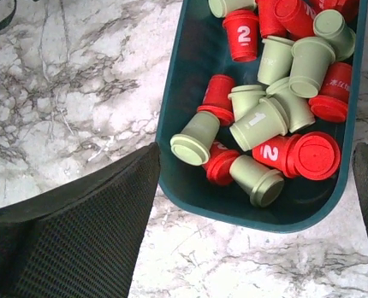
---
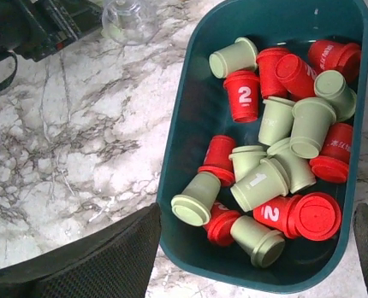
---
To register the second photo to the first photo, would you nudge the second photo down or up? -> up
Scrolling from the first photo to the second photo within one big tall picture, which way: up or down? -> up
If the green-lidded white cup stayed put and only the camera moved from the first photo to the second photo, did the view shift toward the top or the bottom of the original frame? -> the top
